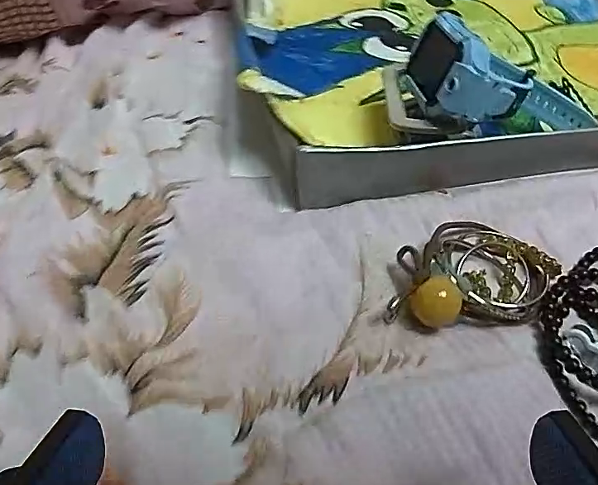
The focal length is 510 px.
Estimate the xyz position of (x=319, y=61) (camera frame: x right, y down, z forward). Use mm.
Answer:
(13, -117, 314)

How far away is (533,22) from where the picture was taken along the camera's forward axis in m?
0.363

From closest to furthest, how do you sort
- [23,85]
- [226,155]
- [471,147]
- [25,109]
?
[471,147] < [226,155] < [25,109] < [23,85]

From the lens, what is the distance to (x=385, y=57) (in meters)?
0.317

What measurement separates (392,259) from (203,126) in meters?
0.132

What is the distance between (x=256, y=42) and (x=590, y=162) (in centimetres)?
20.4

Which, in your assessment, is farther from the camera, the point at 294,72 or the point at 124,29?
the point at 124,29

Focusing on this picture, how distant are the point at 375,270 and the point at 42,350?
0.133 meters

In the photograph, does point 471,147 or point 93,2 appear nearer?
point 471,147

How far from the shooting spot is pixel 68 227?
0.707ft

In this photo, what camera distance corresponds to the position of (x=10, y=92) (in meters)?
0.310

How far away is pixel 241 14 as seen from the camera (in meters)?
0.326

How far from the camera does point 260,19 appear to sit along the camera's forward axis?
1.111 feet

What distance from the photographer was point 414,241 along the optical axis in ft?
0.683

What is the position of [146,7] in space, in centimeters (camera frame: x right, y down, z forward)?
(-11.9, -18.5, 35.4)

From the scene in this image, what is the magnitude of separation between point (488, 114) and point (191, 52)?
0.700 feet

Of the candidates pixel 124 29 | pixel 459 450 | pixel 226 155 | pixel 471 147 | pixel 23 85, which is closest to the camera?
pixel 459 450

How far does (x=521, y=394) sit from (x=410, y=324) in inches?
1.88

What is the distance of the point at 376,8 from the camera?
0.368 m

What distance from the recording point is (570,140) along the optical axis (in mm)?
219

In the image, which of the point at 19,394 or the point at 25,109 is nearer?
the point at 19,394

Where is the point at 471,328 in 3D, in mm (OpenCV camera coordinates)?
(63, 31, 178)
